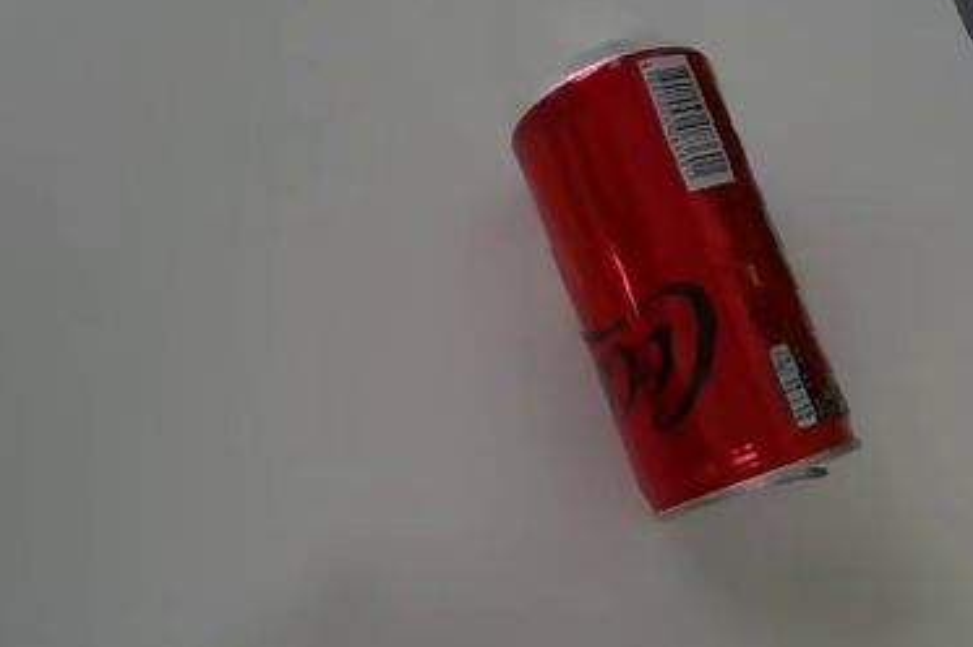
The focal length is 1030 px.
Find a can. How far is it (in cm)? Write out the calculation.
Location: (684, 277)
Endpoints: (589, 63), (758, 484)
Span in the image = √((758 - 589)² + (484 - 63)²) = 454 px
True span ≈ 10.1 cm
Distance from the camera = focal length × true span / span in the image = 1030 × 10.1 / 454 = 22.9 cm
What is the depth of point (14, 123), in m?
0.25
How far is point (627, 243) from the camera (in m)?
0.23
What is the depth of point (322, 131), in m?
0.27
